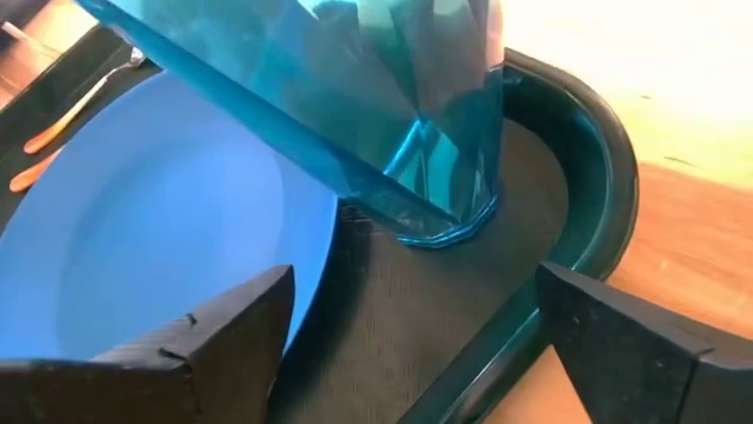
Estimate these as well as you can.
Q1. tcp to the plate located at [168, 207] along the approach axis, how far
(A) 19.2 cm
(B) 13.2 cm
A1. (B) 13.2 cm

Q2. lateral delta fingertips to the tray located at [419, 342]
Give it in cm.
A2. right 0.5 cm

Q3. How much does the wrist need to advance for the fingertips to be even with the tray located at [419, 342]?
(A) 3.3 cm
(B) 2.1 cm
(C) 8.1 cm
(D) 5.2 cm
A3. (A) 3.3 cm

Q4. Where does the plate sit laterally compared with the fingertips?
(A) left 14.8 cm
(B) right 14.8 cm
A4. (A) left 14.8 cm

